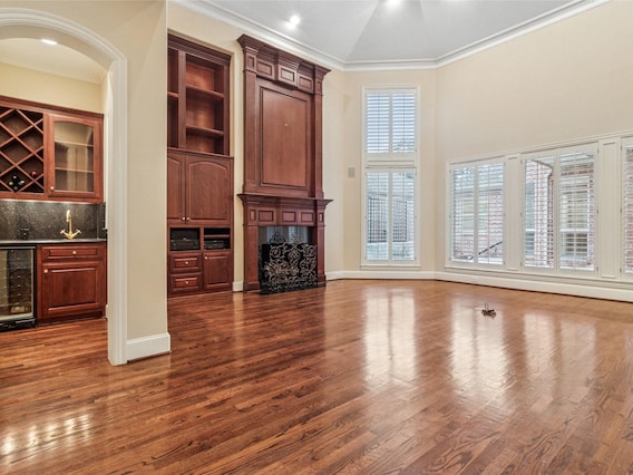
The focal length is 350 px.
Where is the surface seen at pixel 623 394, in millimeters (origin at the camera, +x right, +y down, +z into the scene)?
(1836, 936, 2093)

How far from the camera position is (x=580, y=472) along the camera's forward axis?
4.65 feet

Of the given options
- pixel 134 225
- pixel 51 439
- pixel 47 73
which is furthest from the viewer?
pixel 47 73

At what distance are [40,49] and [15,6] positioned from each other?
7.07ft

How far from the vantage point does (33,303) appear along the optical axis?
3.64m

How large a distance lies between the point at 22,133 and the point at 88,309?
219 cm

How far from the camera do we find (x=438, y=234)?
7.12 m

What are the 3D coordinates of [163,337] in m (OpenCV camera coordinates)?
(-1.21, 0.79, 2.81)

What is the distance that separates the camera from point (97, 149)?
448 centimetres

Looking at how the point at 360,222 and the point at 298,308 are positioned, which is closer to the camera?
the point at 298,308

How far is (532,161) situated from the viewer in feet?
19.1

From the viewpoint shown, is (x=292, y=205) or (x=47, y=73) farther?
(x=292, y=205)

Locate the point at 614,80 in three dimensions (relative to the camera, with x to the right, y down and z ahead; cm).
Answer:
(421, -221, 495)

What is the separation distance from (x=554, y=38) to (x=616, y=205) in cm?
282

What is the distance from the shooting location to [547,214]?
5.62 m

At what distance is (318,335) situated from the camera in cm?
334

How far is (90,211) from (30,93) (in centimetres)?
156

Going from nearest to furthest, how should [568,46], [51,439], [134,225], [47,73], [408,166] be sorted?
1. [51,439]
2. [134,225]
3. [47,73]
4. [568,46]
5. [408,166]

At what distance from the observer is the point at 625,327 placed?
3606mm

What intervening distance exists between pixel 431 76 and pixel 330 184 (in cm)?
302

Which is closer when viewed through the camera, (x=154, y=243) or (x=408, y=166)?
(x=154, y=243)

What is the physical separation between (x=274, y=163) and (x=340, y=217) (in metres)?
1.89

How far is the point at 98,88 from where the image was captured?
15.7 feet
